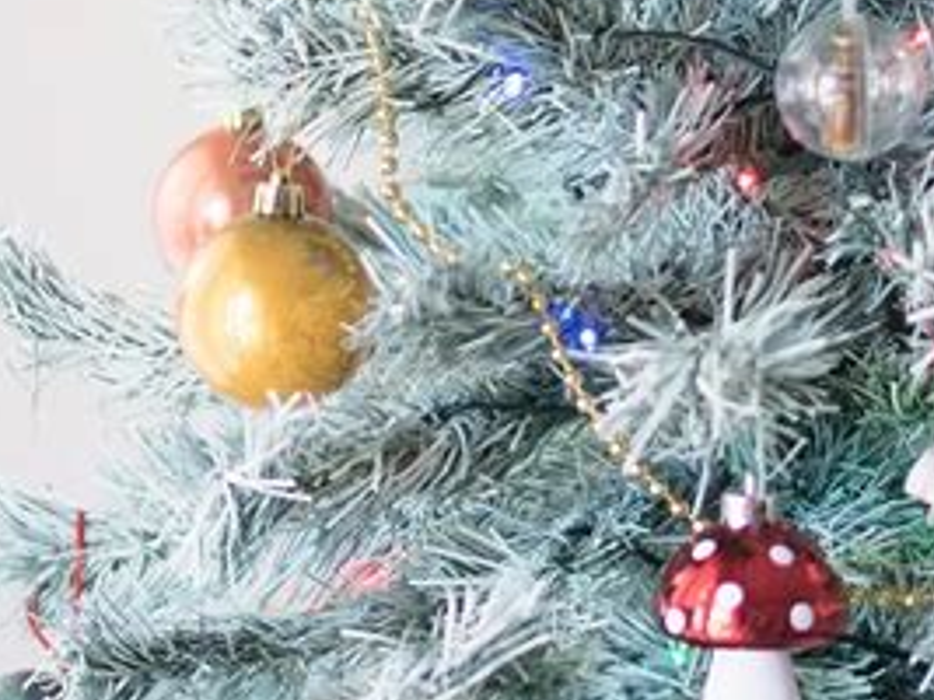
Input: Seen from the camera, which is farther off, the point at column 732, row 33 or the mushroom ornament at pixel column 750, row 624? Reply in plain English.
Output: Of the point at column 732, row 33 and the mushroom ornament at pixel column 750, row 624, the more remote from the camera is the point at column 732, row 33.
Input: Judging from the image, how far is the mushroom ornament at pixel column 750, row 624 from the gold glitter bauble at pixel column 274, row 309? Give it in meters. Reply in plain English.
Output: The real-world distance between the mushroom ornament at pixel column 750, row 624 and the gold glitter bauble at pixel column 274, row 309 is approximately 0.194 meters.
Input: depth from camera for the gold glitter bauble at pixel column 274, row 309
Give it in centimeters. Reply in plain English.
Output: In camera coordinates, the gold glitter bauble at pixel column 274, row 309 has a depth of 109.6 centimeters.
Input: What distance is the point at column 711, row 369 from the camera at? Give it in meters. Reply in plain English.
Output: Along the camera's viewing axis, the point at column 711, row 369 is 0.984 meters out.
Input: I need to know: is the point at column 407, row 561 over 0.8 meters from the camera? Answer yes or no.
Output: Yes
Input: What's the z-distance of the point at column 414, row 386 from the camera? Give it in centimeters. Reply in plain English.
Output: The point at column 414, row 386 has a depth from the camera of 114.3 centimeters.
